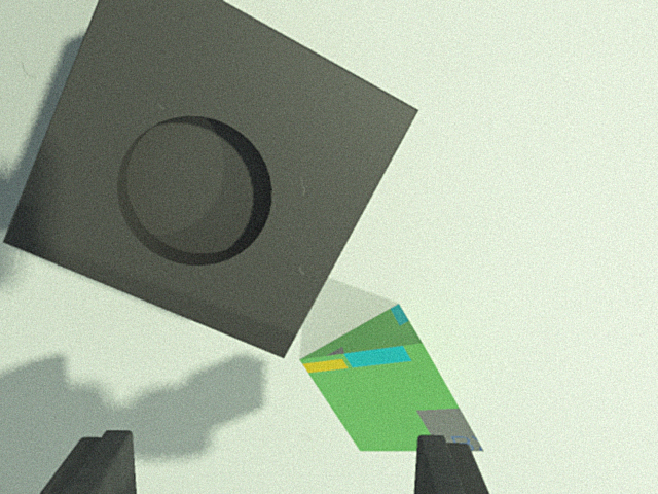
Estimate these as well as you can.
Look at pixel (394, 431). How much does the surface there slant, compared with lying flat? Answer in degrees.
Approx. 37°

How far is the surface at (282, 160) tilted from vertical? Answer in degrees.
Approx. 90°

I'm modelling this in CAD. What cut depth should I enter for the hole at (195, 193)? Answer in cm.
Approx. 1.0 centimeters

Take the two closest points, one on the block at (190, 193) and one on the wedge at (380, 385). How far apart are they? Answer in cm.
Approx. 3.7 centimeters

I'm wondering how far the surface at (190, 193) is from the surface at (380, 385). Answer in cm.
Approx. 11.0 centimeters

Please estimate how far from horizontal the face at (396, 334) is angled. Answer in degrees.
Approx. 90°

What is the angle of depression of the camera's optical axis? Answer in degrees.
Approx. 72°

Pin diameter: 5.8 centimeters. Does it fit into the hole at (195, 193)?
Nope

